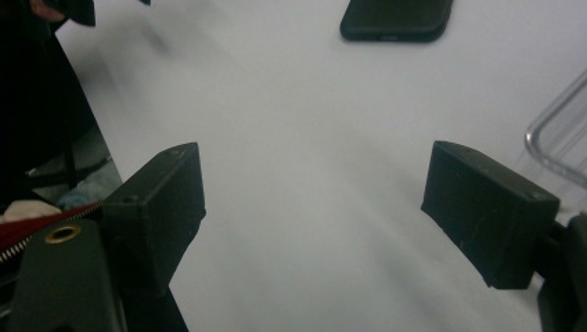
which is deeper the spot at 485,22 or the tray at 558,139 spot at 485,22
Determine whether the spot at 320,57 is positioned at a distance of less than 10 cm from the camera. Answer yes or no. No.
From where this photo was taken, how far away is the spot at 277,226 in centimetres? 19.1
How far does the spot at 368,170 lie from the point of view of this shot in centimetres? 18.5
